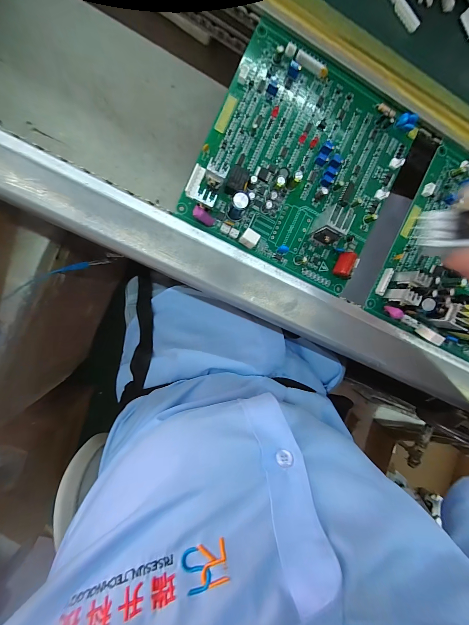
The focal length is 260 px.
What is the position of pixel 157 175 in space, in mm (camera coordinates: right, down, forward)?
(-95, -168, 325)

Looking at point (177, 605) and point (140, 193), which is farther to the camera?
point (140, 193)

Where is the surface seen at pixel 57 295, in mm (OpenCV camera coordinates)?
(-361, -34, 538)

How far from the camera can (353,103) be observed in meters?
0.249

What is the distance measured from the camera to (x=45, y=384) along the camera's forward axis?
66.9 cm

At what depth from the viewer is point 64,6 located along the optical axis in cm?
29.8

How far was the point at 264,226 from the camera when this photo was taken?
9.74 inches

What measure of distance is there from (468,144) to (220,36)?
0.887 ft

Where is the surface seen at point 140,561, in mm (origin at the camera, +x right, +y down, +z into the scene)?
(-48, 127, 134)

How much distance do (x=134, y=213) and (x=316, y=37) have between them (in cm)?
22.6

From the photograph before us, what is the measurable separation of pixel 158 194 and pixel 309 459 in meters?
0.320

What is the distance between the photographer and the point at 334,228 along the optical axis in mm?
221

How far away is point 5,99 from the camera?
0.293 metres

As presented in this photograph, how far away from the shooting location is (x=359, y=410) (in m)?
0.615

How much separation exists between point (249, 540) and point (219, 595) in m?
0.026

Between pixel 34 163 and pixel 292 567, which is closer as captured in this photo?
pixel 292 567

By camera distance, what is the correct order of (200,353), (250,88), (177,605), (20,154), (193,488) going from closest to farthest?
(177,605), (193,488), (20,154), (250,88), (200,353)

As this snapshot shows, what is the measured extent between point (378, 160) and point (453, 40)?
14.1 cm

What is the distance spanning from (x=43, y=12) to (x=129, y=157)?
178 mm

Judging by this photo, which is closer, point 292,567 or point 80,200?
point 292,567

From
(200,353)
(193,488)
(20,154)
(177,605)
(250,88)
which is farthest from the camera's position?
(200,353)

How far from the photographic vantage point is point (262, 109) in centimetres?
23.7

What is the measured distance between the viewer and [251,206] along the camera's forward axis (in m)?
0.244
